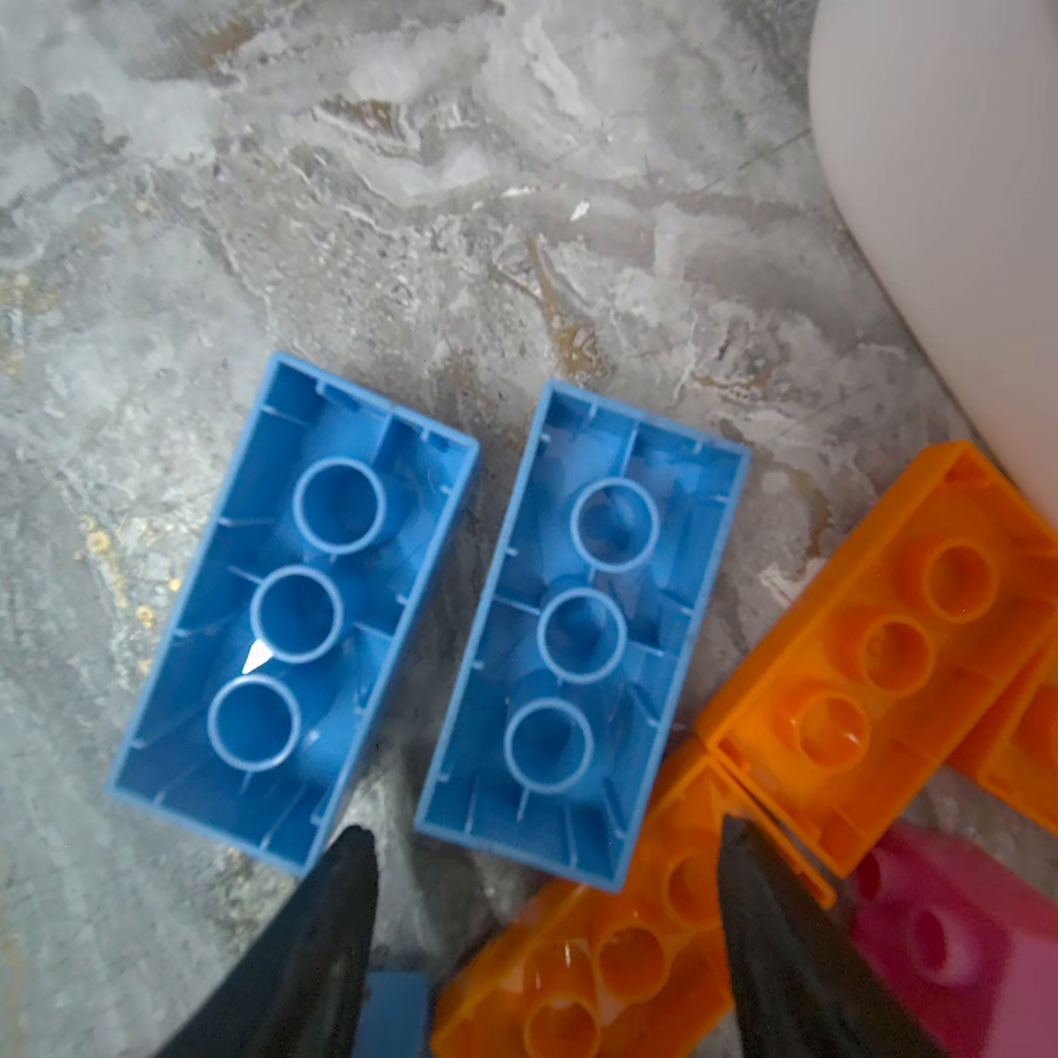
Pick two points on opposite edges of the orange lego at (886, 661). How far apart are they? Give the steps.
Physical span ≈ 6.6 cm
Edges: (766, 804), (1022, 500)
Span in the image = √((1022 - 766)² + (804 - 500)²) = 397 px
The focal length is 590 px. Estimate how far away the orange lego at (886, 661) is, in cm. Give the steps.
Depth = focal length · physical span / span in the image = 590 · 6.6 / 397 = 9.8 cm
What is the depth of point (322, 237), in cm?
10.6
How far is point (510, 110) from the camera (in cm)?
10.7
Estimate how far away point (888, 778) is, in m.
0.102
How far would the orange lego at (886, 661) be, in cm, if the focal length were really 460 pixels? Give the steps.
Depth = focal length · physical span / span in the image = 460 · 6.6 / 397 = 7.6 cm
